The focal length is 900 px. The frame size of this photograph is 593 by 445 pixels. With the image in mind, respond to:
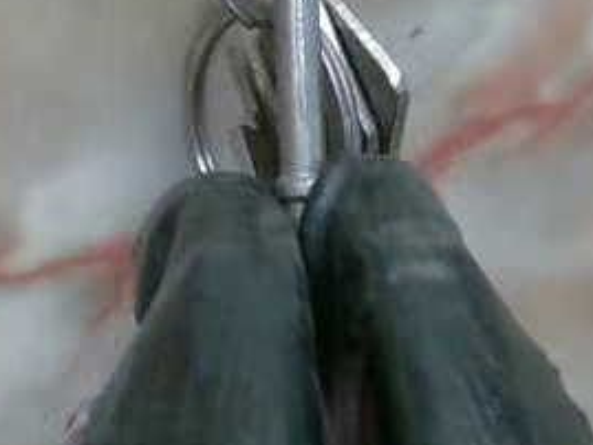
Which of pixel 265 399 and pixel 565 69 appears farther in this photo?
pixel 565 69

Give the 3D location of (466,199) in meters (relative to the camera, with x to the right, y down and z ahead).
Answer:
(0.029, -0.004, 0.159)

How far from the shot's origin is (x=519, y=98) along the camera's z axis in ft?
0.517

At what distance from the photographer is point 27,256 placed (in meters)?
0.144

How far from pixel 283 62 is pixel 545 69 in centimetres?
7.3

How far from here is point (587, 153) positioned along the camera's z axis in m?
0.162

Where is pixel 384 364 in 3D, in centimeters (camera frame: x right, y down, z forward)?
(0.6, 1.0, 6.5)

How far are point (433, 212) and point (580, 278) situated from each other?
10.2 centimetres

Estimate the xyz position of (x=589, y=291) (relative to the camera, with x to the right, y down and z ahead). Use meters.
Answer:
(0.056, 0.014, 0.175)

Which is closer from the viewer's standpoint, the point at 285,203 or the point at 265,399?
the point at 265,399

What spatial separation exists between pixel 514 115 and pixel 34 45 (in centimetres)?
8.3

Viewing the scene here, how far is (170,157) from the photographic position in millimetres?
148

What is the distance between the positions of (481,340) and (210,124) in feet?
0.297

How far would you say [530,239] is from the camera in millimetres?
166

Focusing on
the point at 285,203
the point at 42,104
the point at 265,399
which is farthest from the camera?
the point at 42,104

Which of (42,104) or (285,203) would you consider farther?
(42,104)

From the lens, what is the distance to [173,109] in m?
0.145

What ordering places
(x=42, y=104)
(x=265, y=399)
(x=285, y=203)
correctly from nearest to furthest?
(x=265, y=399), (x=285, y=203), (x=42, y=104)

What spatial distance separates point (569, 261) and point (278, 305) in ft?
0.379

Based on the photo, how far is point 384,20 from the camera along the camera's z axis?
14.8 cm

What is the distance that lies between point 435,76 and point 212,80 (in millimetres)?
39

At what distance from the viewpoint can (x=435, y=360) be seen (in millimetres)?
63

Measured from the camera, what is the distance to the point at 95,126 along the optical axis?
0.467 feet
